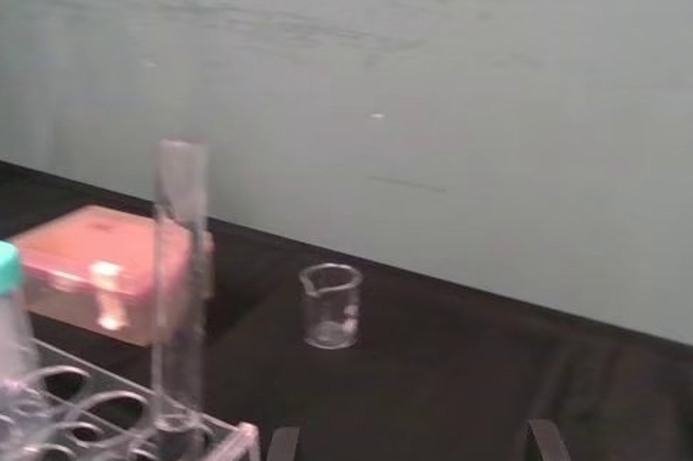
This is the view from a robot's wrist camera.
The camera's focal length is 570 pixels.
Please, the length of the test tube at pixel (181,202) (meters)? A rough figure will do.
0.11 m.
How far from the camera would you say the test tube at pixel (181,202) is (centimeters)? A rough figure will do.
Depth: 20 cm.
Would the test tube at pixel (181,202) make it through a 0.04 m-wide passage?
yes
